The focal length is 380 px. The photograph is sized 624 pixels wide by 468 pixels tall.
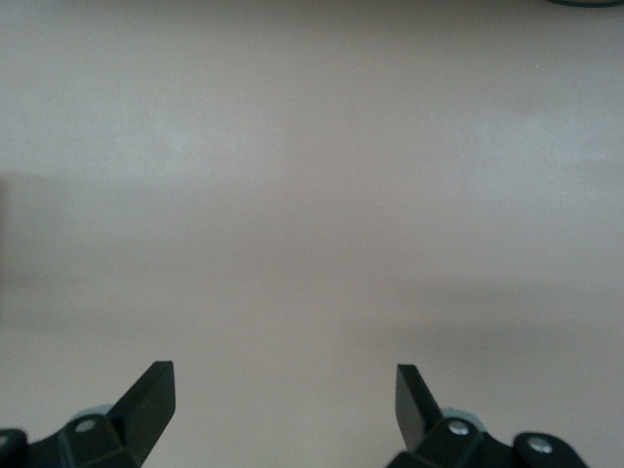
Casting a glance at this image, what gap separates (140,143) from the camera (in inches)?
22.49

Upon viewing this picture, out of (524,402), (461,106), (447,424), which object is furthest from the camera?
(524,402)

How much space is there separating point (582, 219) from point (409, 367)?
1.897 ft

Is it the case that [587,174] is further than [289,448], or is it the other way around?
[289,448]

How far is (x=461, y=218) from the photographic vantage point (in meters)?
0.575

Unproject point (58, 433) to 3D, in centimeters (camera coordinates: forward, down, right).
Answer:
(10.1, 5.4, -6.9)

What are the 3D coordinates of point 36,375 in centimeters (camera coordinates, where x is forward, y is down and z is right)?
(61.1, 23.0, -45.5)

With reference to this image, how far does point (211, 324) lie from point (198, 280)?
0.240ft

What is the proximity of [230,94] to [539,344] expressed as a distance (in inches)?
24.28

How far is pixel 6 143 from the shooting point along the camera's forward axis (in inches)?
22.62

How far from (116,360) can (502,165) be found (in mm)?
679

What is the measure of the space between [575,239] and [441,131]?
267mm

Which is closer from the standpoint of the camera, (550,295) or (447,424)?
(447,424)

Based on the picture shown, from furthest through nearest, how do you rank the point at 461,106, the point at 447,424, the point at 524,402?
1. the point at 524,402
2. the point at 461,106
3. the point at 447,424

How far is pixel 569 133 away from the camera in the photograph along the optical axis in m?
0.559

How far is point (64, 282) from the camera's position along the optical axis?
59.5 cm

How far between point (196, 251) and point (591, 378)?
0.657 metres

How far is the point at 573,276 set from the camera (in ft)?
1.904

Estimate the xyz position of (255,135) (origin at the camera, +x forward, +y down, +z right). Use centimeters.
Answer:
(56.7, -15.1, -8.8)

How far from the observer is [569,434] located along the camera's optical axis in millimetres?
605

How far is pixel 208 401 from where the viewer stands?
611mm

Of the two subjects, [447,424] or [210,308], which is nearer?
[447,424]

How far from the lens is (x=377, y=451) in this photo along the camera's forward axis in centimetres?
61.4
